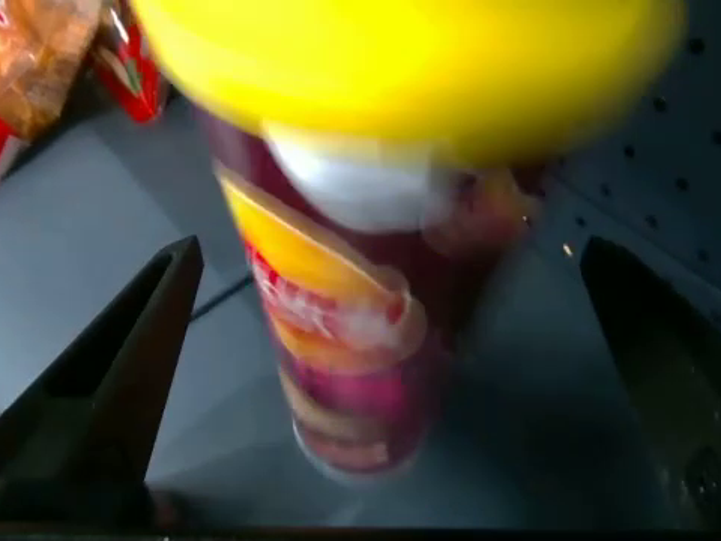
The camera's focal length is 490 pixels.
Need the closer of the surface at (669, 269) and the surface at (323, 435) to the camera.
surface at (323, 435)
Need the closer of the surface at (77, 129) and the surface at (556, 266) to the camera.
surface at (556, 266)
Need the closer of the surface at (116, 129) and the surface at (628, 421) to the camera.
surface at (628, 421)
